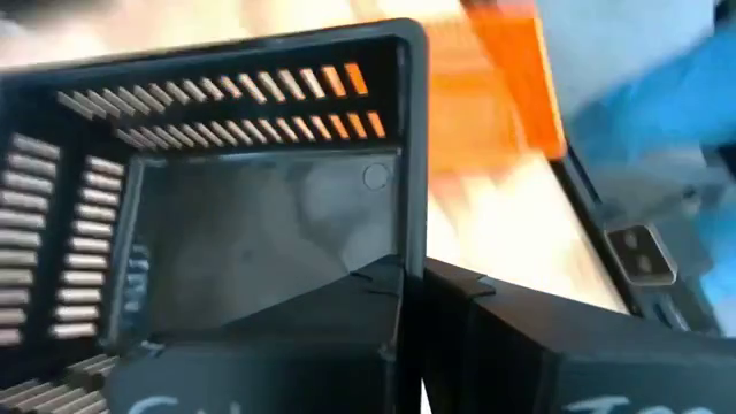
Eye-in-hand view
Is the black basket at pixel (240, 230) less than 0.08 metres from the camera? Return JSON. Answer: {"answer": false}
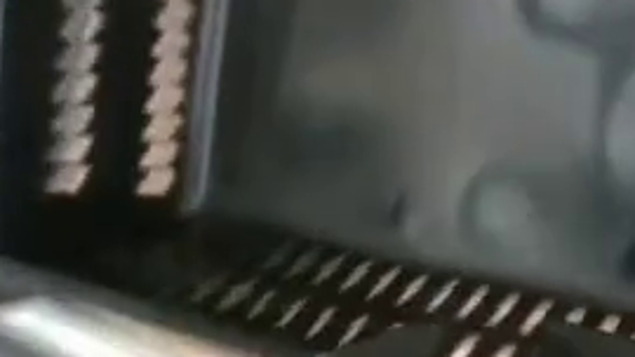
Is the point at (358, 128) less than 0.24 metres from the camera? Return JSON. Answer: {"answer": false}
